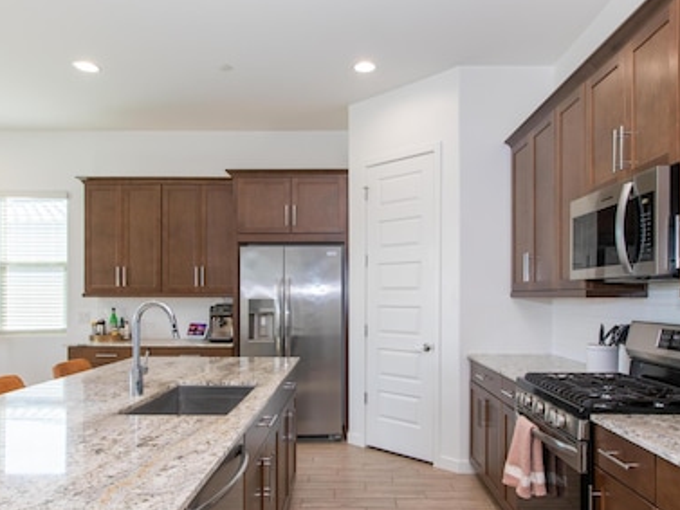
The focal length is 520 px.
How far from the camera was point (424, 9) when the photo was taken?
127 inches

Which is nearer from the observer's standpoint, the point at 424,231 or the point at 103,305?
the point at 424,231

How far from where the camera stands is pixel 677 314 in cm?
234

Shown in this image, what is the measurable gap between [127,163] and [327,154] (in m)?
2.15

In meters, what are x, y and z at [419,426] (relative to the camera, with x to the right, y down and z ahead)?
(0.63, 1.35, 3.95)

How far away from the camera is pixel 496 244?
384 cm

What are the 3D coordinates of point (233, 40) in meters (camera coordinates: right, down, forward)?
(-0.72, -1.45, 3.67)

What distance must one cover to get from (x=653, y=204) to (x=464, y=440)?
2387 millimetres

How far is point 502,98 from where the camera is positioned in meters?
3.97

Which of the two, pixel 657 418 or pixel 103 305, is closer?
pixel 657 418

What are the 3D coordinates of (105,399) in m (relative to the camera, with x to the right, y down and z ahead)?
(-0.94, 0.59, 2.07)

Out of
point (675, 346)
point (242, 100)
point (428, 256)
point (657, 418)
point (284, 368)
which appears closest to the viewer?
point (657, 418)

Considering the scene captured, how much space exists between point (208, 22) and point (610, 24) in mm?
2454

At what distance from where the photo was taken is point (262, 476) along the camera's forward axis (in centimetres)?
201

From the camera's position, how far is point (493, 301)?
12.5 feet

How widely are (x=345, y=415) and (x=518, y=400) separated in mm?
2423

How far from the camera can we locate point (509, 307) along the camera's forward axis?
380 centimetres

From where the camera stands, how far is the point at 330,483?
3482 millimetres

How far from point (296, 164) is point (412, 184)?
5.95 feet

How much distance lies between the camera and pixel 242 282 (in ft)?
15.5

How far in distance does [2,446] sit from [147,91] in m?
3.78

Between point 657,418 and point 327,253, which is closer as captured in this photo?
point 657,418

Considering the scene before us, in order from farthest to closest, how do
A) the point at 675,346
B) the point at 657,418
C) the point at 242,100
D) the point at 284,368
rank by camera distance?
the point at 242,100 → the point at 284,368 → the point at 675,346 → the point at 657,418
